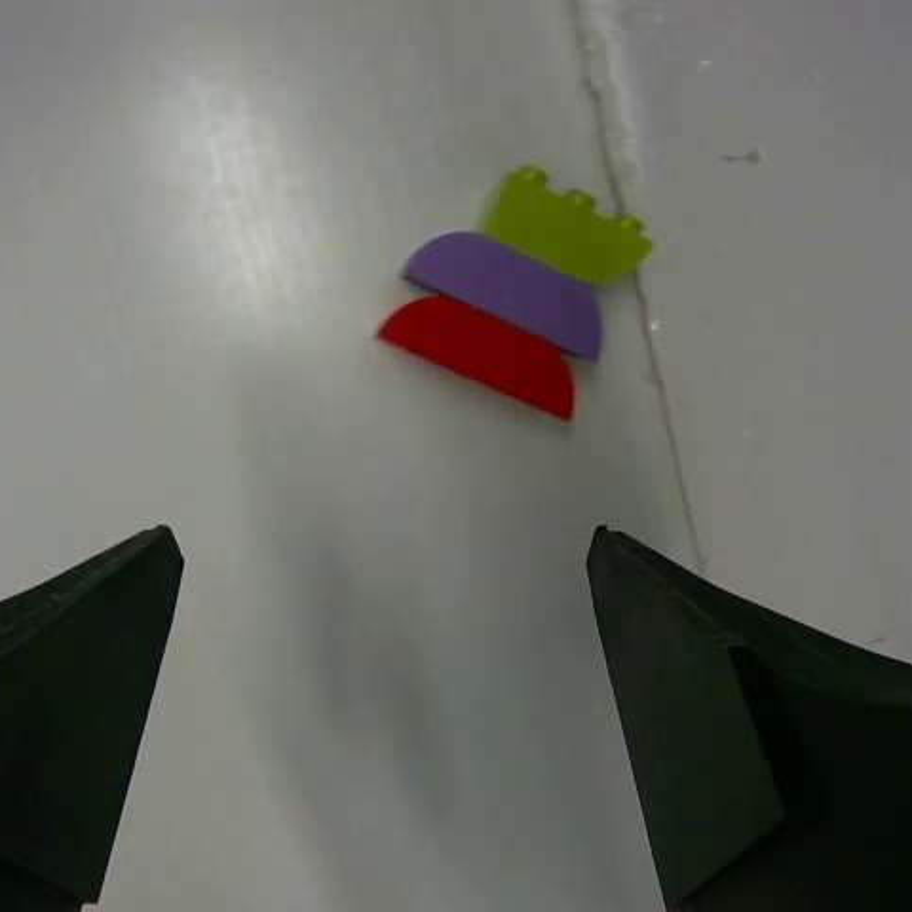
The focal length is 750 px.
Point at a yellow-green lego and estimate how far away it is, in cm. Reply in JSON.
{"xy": [557, 228], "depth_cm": 21.4}
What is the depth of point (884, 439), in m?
0.258
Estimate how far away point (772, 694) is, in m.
0.076
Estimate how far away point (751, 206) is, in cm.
24.1
